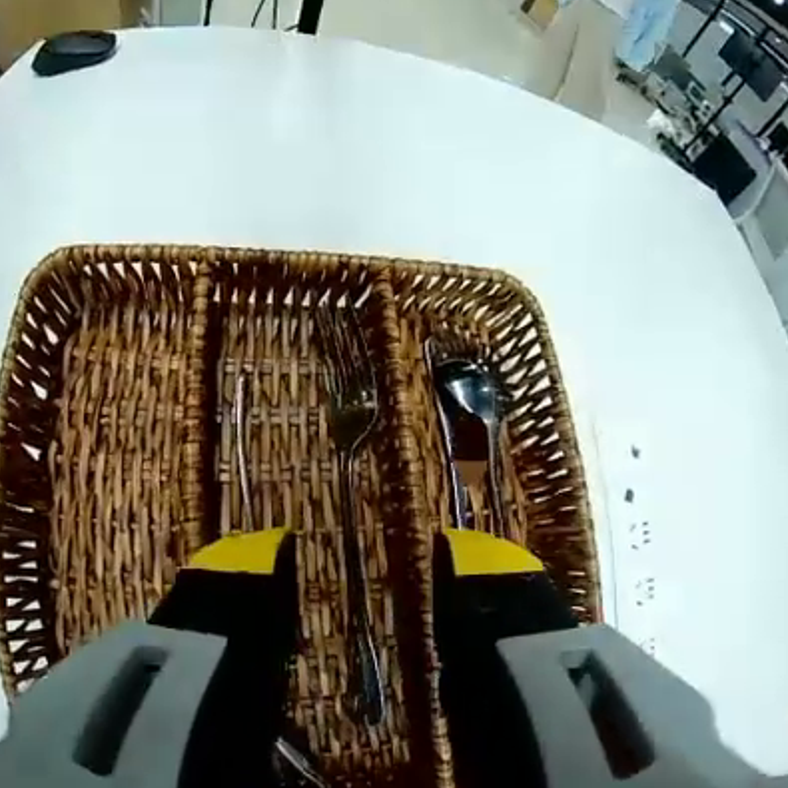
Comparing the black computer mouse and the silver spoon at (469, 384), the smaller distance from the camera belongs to the silver spoon.
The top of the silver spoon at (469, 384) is 21 mm above the table.
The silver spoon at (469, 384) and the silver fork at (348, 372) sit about 65 mm from each other.
